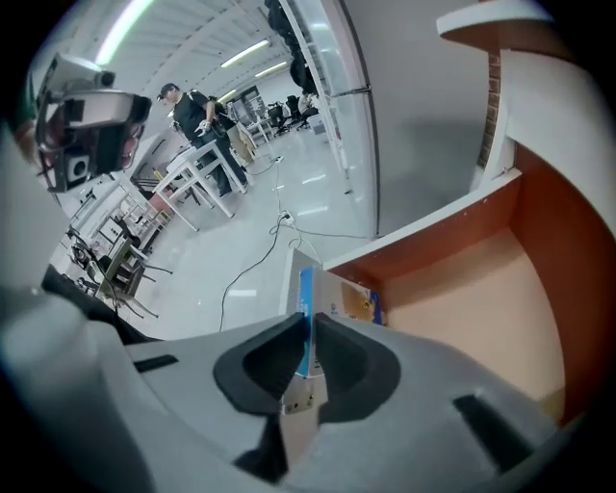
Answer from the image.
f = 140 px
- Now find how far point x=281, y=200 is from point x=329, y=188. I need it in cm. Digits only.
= 49.5
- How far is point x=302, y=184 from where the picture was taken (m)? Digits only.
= 1.485
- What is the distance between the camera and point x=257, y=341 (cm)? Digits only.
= 6.5
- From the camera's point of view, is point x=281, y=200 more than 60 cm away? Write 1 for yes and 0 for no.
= 1
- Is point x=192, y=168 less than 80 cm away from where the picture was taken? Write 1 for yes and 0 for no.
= 0
